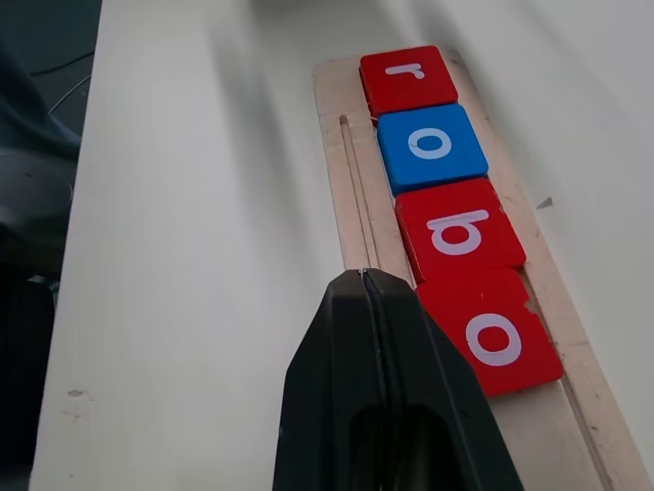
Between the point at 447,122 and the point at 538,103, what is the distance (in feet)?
0.17

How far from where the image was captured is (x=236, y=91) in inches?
6.73

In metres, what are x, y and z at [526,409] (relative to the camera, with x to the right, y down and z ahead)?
(0.052, 0.042, 0.102)

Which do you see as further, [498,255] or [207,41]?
[207,41]

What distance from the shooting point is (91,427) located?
0.12m

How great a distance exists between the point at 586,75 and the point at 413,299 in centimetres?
14.8

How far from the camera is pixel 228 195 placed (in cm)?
14.6

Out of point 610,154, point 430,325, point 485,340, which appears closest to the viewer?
point 430,325

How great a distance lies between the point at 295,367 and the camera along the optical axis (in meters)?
0.07

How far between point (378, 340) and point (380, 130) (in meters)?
0.09

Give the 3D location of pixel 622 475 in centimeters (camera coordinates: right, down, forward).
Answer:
(7.2, 5.5, 9.6)

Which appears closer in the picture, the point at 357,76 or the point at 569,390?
the point at 569,390

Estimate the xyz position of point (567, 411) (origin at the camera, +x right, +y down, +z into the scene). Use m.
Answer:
(0.063, 0.042, 0.102)

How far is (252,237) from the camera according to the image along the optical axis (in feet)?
0.45

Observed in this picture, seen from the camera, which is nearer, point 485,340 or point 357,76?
point 485,340

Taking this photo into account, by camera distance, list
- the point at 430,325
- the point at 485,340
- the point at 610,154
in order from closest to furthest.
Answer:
the point at 430,325 → the point at 485,340 → the point at 610,154

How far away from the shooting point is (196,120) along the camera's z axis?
165 mm

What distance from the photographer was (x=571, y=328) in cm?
11.0

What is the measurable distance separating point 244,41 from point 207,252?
0.11m

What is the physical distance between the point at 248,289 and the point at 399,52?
0.10 m

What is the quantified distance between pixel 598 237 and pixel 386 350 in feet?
0.33

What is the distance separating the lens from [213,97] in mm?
171

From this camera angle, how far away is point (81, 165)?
6.41 inches
